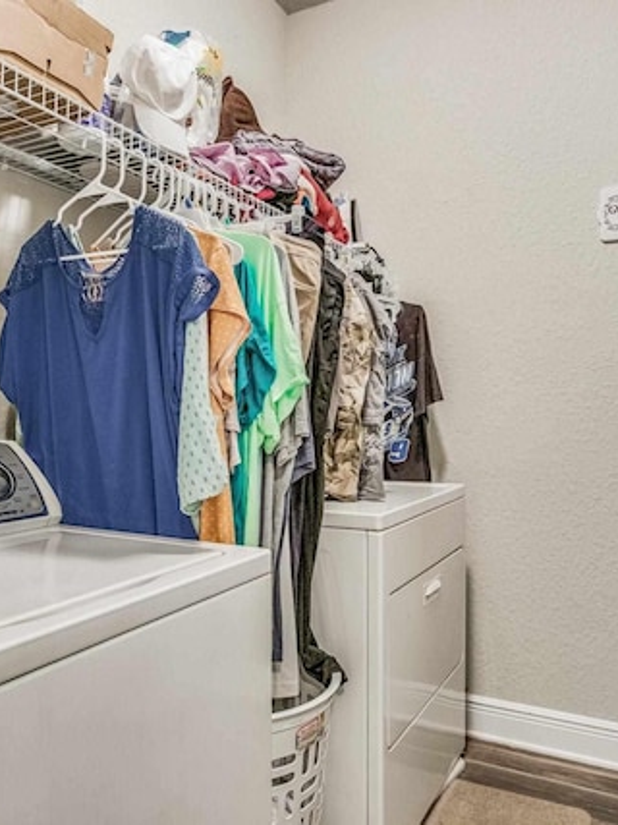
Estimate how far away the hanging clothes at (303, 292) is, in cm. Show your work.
Edges: (274, 232), (306, 359)
Actual size ≈ 27.1 cm
Apparent size = √((306 - 274)² + (359 - 232)²) = 131 px
Focal length ≈ 670 px
Depth = focal length · actual size / apparent size = 670 · 27.1 / 131 = 138.6 cm
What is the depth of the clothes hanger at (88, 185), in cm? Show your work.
Edges: (105, 135), (57, 220)
Actual size ≈ 18.7 cm
Apparent size = √((105 - 57)² + (220 - 135)²) = 98 px
Depth = focal length · actual size / apparent size = 670 · 18.7 / 98 = 127.8 cm
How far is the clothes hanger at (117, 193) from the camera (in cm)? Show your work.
Edges: (134, 152), (94, 250)
Actual size ≈ 22.7 cm
Apparent size = √((134 - 94)² + (250 - 152)²) = 106 px
Depth = focal length · actual size / apparent size = 670 · 22.7 / 106 = 143.5 cm
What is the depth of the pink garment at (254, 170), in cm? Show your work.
Edges: (191, 150), (298, 181)
Actual size ≈ 29.9 cm
Apparent size = √((298 - 191)² + (181 - 150)²) = 111 px
Depth = focal length · actual size / apparent size = 670 · 29.9 / 111 = 180.5 cm
